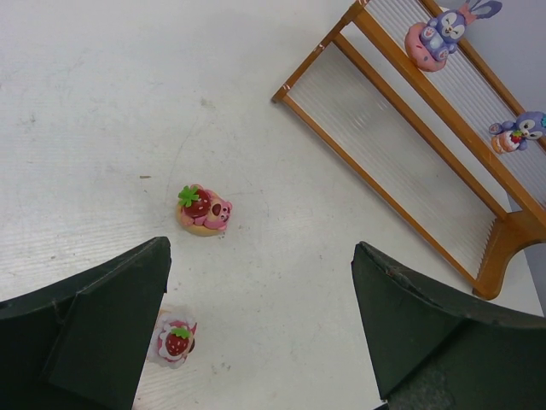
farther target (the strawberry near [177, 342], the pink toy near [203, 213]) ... The pink toy.
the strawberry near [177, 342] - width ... 2 cm.
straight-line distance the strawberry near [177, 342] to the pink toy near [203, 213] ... 13 cm.
